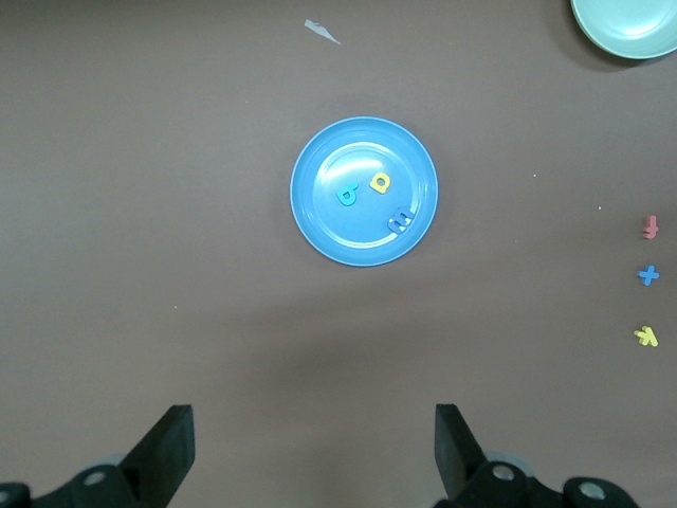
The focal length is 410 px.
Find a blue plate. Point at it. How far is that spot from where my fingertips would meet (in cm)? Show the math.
Where the fingertips would meet: at (316, 413), depth ≈ 16.4 cm
Blue plate: at (323, 227), depth ≈ 56.5 cm
Forward = object depth − fingertip depth = 56.5 − 16.4 = 40.1 cm
Right of the fingertips ≈ -1.5 cm
Down from the fingertips ≈ -10.6 cm
Distance = √(forward² + right² + down²) = √(40.1² + (-1.5)² + (-10.6)²) = 41.5 cm
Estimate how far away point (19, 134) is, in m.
0.55
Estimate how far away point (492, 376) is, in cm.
61.1
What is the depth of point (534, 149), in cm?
57.2
